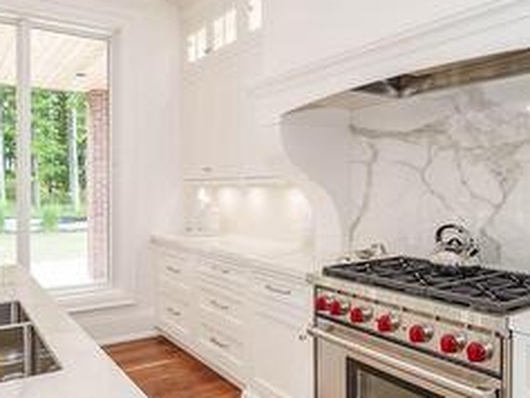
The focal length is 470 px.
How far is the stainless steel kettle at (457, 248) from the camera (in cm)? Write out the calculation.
Edge pixels: (429, 257), (480, 258)
True size ≈ 22.4 cm
Apparent size = √((480 - 429)² + (258 - 257)²) = 51 px
Depth = focal length × true size / apparent size = 470 × 22.4 / 51 = 206.4 cm
